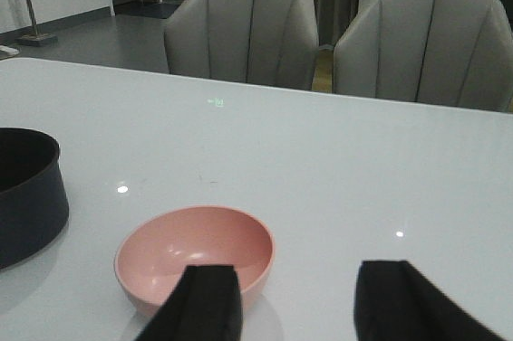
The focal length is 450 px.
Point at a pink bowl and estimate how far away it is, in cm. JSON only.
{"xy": [202, 234], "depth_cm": 44.6}
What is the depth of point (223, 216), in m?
0.449
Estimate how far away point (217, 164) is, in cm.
64.4
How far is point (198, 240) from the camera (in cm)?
44.4
